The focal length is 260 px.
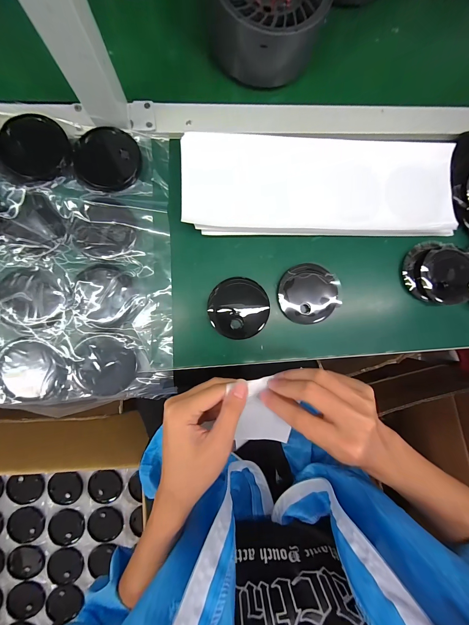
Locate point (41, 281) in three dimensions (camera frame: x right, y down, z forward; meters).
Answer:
(-0.228, -0.037, 0.301)

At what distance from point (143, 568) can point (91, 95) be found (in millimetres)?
483

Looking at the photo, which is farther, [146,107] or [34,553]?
[34,553]

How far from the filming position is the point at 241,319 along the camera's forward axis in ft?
1.079

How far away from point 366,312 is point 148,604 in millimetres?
387

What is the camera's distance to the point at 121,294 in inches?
12.08

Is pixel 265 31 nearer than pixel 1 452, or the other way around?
pixel 265 31

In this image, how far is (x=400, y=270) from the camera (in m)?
0.347

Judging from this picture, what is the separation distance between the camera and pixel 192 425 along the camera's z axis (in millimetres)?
249

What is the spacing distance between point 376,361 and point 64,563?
83.4 centimetres

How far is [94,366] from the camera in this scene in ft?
0.991

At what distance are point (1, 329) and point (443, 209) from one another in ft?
1.907

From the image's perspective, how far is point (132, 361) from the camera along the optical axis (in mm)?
310

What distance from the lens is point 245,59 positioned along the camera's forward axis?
1.103 feet

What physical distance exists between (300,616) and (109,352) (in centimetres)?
31.3

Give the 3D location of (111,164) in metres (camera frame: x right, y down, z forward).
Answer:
(-0.149, -0.180, 0.310)

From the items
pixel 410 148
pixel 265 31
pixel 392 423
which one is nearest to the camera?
pixel 265 31

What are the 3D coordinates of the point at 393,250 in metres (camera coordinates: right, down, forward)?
(0.215, -0.084, 0.346)

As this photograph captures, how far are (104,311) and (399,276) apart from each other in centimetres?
38.3

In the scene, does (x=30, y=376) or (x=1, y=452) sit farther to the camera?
(x=1, y=452)

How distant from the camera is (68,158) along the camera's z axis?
0.308 meters

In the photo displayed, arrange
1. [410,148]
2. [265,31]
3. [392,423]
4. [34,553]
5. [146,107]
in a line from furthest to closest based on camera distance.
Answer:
[392,423] → [34,553] → [410,148] → [146,107] → [265,31]

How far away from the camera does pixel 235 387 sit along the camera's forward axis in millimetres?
263
